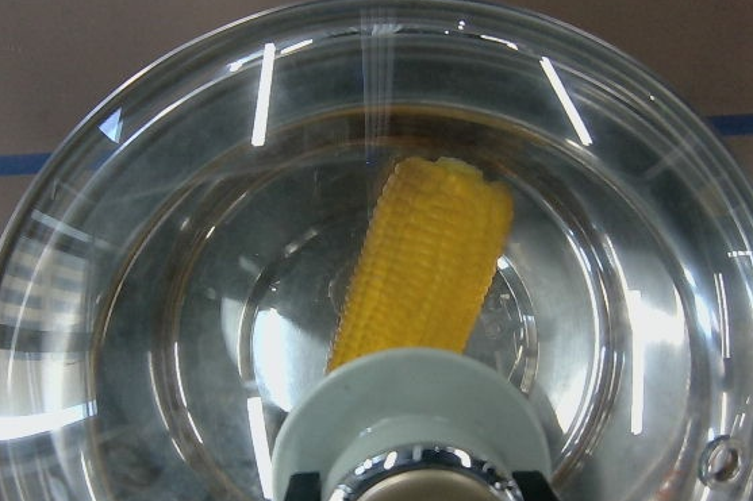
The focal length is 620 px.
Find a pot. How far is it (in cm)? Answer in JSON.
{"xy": [137, 289], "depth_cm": 21.2}
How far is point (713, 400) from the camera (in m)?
0.202
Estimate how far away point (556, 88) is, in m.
0.183
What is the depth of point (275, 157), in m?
0.208
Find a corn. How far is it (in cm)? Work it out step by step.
Location: (427, 269)
Edge pixels: (359, 254), (485, 296)
Apparent span = sqrt((485 - 359)**2 + (296 - 254)**2) = 133 px
Physical span ~ 4.9 cm
Distance = focal length * physical span / apparent span = 620 * 4.9 / 133 = 22.8 cm
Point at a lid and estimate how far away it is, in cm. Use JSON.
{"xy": [177, 222], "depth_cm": 20.7}
